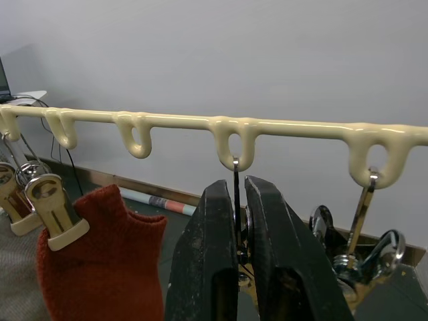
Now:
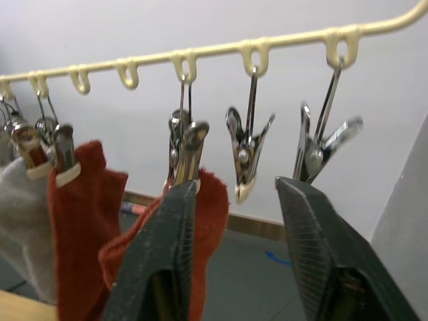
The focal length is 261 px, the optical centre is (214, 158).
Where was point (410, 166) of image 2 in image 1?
out of view
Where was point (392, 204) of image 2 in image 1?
out of view
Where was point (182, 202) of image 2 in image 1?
on the gripper
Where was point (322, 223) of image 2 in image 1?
on the gripper
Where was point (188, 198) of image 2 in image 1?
on the gripper
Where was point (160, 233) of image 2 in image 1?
on the gripper
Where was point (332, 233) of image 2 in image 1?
on the gripper
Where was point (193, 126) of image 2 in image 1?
moved
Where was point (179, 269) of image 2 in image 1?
on the gripper
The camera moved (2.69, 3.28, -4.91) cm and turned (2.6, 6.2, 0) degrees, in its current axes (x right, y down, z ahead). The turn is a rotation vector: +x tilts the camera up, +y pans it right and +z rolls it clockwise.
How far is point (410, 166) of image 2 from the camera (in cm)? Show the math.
Same point in image 1: out of view, so can't triangulate
Depth by eye ≈ 78.8 cm
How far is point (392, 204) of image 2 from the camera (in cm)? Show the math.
Same point in image 1: out of view, so can't triangulate
Depth by eye ≈ 87.4 cm
